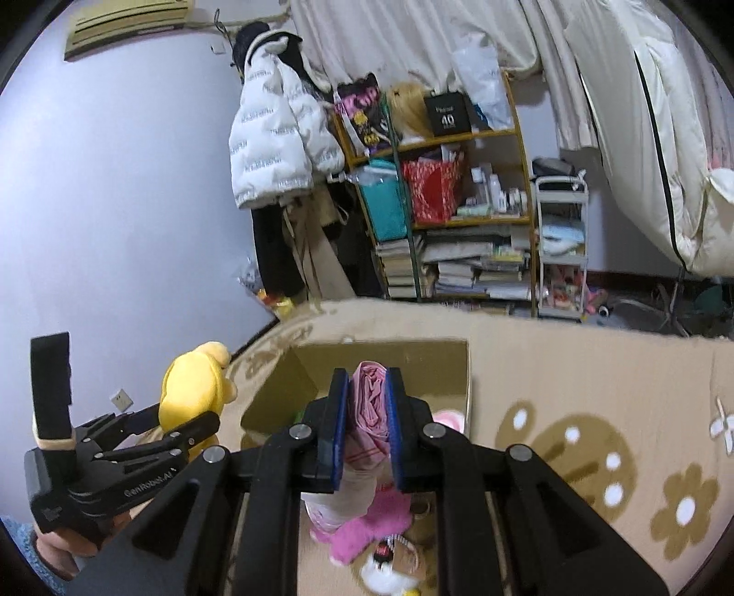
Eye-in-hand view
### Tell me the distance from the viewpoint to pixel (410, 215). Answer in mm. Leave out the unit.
1060

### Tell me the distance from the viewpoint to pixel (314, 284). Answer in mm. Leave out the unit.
1332

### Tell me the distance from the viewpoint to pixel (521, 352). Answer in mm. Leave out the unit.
395

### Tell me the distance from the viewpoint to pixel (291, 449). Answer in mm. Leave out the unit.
67

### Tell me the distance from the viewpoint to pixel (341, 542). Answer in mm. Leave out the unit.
211

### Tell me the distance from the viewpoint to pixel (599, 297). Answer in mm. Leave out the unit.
931

